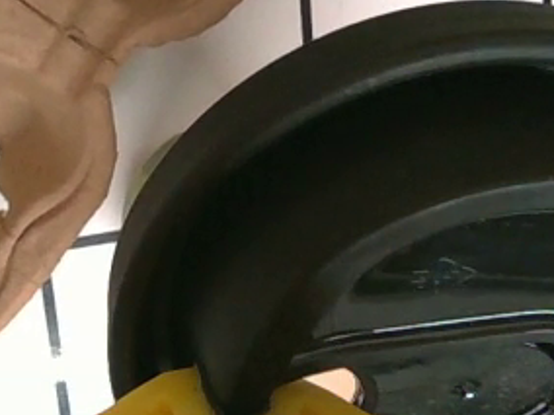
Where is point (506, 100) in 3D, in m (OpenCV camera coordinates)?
(0.025, -0.012, 0.084)

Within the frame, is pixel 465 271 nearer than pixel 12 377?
Yes

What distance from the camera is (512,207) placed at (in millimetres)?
78

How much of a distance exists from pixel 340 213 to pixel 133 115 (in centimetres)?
18.8

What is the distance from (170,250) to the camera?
0.287ft

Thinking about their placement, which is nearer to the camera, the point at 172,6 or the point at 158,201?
the point at 158,201

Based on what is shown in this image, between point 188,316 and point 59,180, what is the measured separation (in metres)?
0.136

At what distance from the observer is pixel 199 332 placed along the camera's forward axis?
86mm

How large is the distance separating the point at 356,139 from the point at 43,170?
0.160 meters

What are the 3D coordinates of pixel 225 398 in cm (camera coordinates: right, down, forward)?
(-0.6, 2.0, 8.3)

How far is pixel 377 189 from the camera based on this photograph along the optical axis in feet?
0.254

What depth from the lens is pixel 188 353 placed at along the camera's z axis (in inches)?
3.65

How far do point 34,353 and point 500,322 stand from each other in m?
0.207

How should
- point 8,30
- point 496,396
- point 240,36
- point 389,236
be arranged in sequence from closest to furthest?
point 389,236 < point 496,396 < point 8,30 < point 240,36

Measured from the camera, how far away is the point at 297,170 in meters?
0.082

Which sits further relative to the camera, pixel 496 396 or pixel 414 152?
pixel 496 396

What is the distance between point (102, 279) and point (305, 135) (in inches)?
7.72

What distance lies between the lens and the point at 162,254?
87mm

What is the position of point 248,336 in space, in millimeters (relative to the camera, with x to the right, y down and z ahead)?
(-3, 13, 79)

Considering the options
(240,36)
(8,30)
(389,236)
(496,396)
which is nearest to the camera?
(389,236)

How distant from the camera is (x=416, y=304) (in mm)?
88

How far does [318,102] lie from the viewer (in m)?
0.079

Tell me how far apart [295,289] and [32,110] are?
183mm
